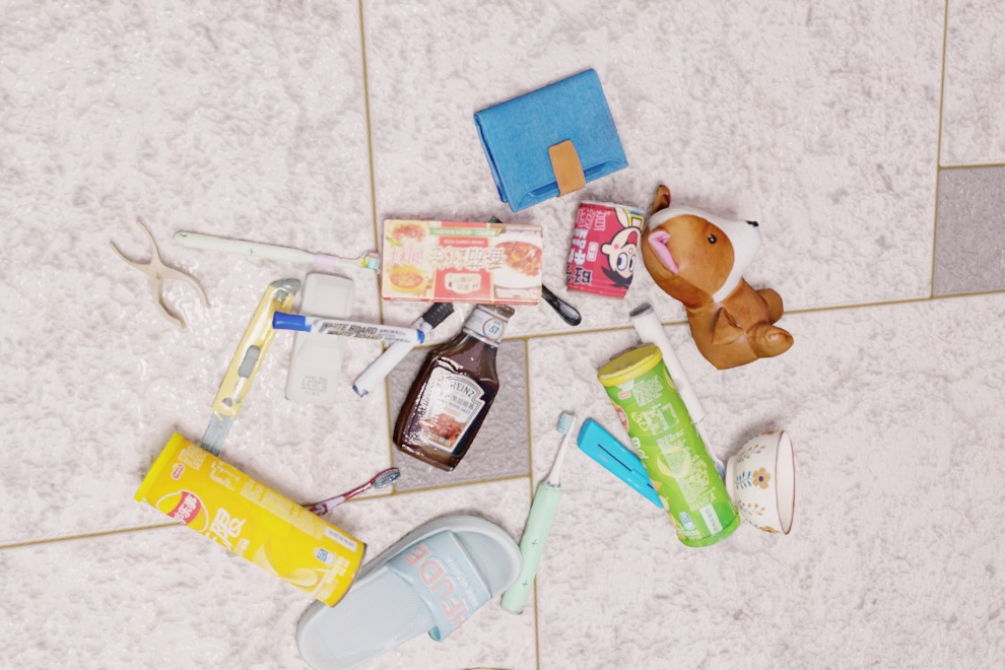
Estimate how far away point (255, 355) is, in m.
0.875
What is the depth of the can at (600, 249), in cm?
93.1
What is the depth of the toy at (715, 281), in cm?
94.2
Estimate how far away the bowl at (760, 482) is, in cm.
102.0
